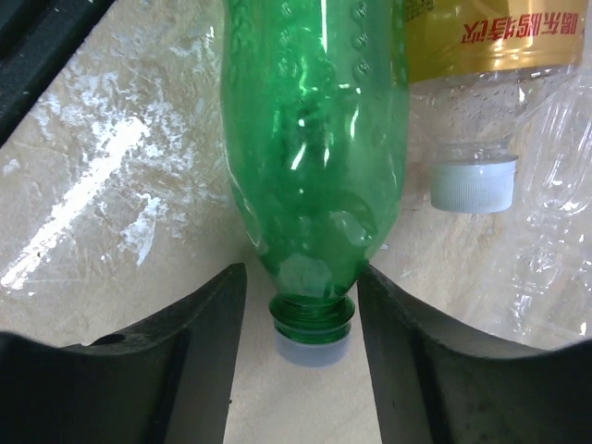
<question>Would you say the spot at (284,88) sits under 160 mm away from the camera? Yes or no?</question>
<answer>Yes</answer>
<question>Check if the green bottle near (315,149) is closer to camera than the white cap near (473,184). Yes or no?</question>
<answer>Yes</answer>
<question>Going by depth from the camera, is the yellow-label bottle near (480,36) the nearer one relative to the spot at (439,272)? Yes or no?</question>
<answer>Yes</answer>
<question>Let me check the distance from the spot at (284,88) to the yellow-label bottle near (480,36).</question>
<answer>About 59 mm</answer>
